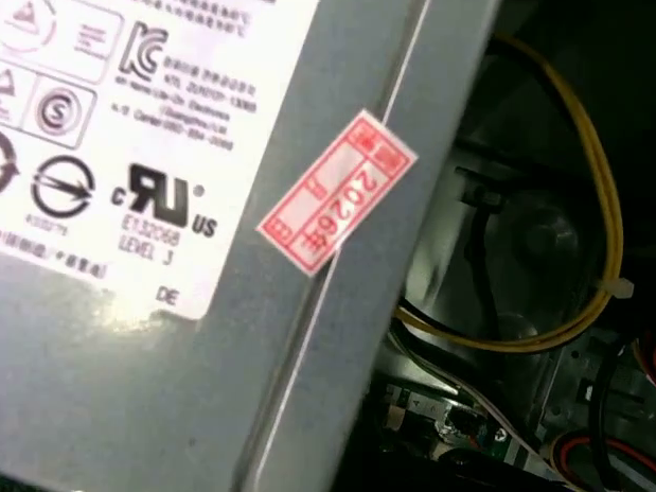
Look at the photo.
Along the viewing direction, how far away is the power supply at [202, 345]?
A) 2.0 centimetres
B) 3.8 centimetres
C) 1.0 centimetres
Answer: B) 3.8 centimetres
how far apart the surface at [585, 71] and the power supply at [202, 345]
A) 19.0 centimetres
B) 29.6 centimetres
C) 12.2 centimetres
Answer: C) 12.2 centimetres
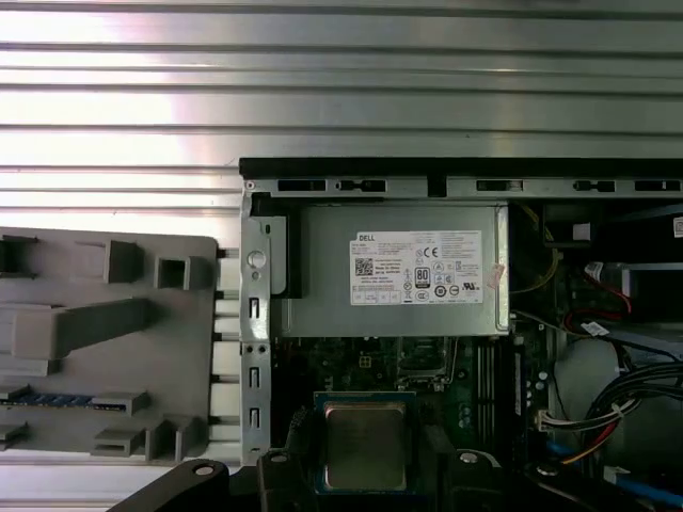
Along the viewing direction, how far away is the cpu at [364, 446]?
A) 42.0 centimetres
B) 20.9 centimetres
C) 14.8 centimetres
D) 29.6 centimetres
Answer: C) 14.8 centimetres
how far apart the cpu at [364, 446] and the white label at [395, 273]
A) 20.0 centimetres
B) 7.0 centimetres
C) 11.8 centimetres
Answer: C) 11.8 centimetres
